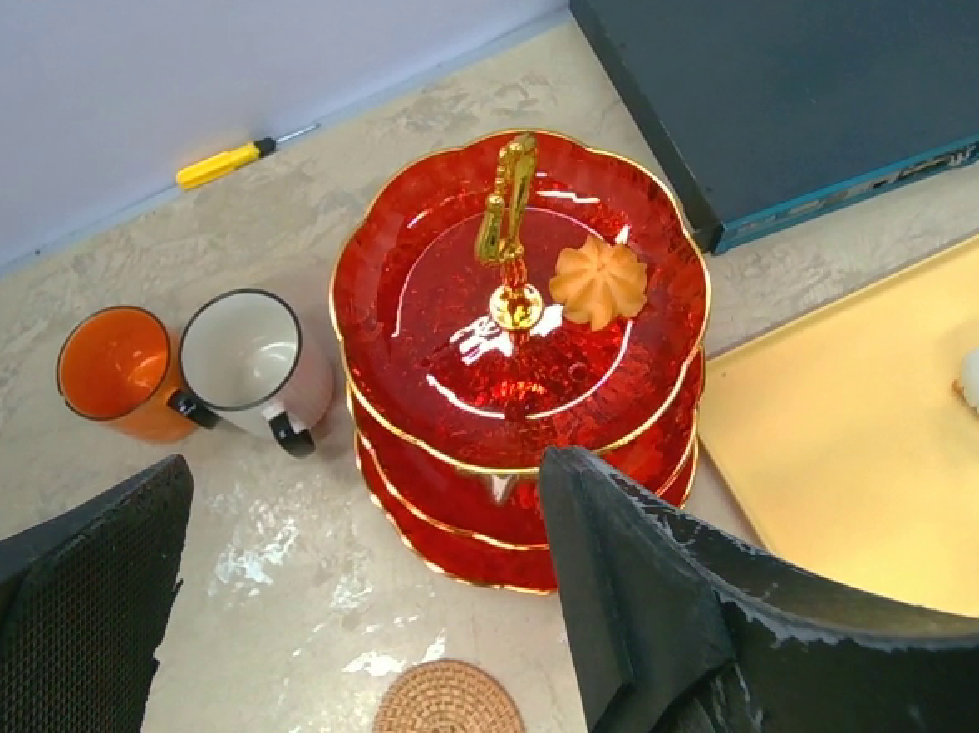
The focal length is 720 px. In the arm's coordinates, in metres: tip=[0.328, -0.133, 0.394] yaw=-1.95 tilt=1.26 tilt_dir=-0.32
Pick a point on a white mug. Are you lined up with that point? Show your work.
White mug: at (250, 366)
Going straight down, the gripper lands at: (491, 603)
Error right in the picture ≈ -0.171 m
Error up in the picture ≈ 0.165 m
Picture right, in the arm's axes = (cos(yaw), sin(yaw)) = (cos(-1.95), sin(-1.95)) = (-0.370, -0.929)
Picture up, in the arm's axes = (-sin(yaw), cos(yaw)) = (0.929, -0.370)
Move = error right × picture right + error up × picture up = -0.171 × (-0.370, -0.929) + 0.165 × (0.929, -0.370) = (0.217, 0.098) m
Target = tip + move = (0.328, -0.133) + (0.217, 0.098) = (0.545, -0.035) m
Distance to move = √(0.217² + 0.098²) = 0.238 m
Lined up (within 0.02 m)? 0.238 ≥ 0.02, so no
